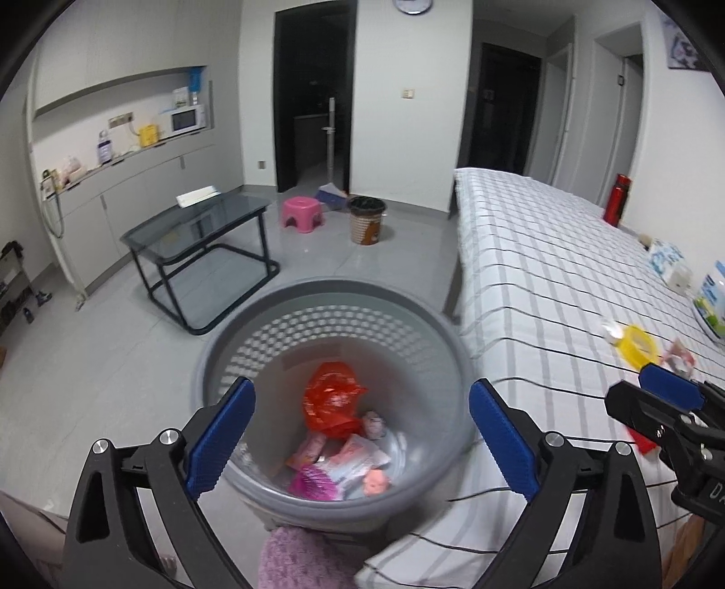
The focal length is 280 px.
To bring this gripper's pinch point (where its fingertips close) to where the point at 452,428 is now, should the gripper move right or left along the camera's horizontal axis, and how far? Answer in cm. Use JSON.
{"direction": "right", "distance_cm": 7.1}

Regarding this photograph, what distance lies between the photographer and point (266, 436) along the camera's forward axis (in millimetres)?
332

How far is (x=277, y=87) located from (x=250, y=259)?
1.749m

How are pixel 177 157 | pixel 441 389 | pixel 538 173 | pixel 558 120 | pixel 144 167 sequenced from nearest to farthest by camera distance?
pixel 441 389
pixel 144 167
pixel 177 157
pixel 558 120
pixel 538 173

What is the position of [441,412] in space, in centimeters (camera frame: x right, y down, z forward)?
(8.4, 11.9, 27.6)

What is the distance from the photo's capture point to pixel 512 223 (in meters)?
0.459

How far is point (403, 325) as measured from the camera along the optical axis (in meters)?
0.328

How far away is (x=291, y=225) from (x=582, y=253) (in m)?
1.973

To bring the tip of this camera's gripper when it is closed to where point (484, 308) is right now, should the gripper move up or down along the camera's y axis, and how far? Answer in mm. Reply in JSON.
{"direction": "up", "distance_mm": 29}

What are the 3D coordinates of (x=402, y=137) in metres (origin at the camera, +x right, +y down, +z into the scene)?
(0.318, -1.352, 1.964)

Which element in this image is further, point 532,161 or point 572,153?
point 532,161

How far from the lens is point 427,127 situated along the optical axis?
183.7 centimetres

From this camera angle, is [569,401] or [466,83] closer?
[569,401]

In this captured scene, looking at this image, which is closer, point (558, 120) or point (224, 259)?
point (224, 259)

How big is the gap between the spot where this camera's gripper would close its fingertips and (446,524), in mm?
153

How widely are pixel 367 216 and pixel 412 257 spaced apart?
389mm

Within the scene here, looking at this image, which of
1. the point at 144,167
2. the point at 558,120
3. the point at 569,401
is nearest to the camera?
the point at 569,401

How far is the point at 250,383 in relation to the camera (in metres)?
0.104

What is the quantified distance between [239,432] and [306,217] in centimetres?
194.6

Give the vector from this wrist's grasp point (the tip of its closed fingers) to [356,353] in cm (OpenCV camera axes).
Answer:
(-1.0, 3.6, 25.8)

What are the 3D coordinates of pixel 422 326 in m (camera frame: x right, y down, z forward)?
(0.065, 0.026, 0.305)

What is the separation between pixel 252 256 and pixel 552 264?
166.8 centimetres

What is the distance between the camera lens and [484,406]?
9.6 cm

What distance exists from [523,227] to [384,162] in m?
2.013

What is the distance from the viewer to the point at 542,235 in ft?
1.441

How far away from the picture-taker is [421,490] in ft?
0.506

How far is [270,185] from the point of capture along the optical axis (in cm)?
265.3
